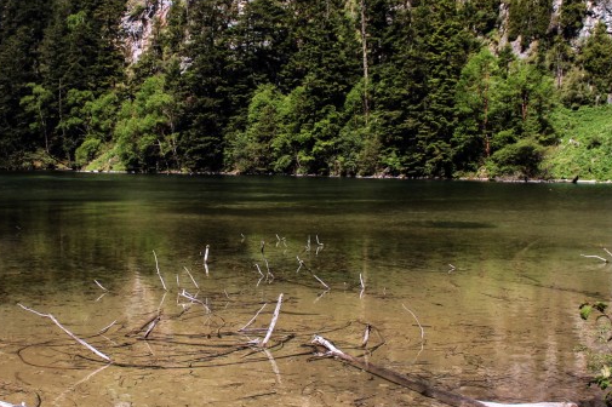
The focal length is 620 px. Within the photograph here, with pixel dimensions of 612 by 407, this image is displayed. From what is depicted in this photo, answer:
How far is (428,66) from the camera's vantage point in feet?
246

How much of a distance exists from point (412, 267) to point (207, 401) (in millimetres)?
11420

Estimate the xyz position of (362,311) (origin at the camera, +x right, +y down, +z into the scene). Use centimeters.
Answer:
(115, 226, 1312)

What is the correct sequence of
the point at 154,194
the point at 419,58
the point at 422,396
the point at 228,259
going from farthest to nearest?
the point at 419,58 → the point at 154,194 → the point at 228,259 → the point at 422,396

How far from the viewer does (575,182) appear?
200ft

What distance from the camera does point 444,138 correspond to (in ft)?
235

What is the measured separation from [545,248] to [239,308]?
43.4 ft

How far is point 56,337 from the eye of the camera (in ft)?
35.0

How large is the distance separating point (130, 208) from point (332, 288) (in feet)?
75.7

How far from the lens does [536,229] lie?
91.0ft

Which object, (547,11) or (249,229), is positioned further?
(547,11)

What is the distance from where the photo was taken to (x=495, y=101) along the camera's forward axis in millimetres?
69783

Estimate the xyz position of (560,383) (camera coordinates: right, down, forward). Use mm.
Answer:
(3533, 2535, 9186)

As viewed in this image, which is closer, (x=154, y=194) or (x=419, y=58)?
(x=154, y=194)

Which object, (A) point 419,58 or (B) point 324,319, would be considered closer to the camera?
(B) point 324,319

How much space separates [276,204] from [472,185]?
2518 cm

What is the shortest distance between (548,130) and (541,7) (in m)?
19.8

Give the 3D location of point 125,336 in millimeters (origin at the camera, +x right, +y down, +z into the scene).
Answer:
(-3252, 2394, 10872)

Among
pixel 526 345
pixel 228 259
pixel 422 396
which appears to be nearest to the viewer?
pixel 422 396

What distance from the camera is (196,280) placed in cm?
1597

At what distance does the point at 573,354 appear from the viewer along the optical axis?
1059cm

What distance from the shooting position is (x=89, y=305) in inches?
513

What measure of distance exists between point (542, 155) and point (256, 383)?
6210cm
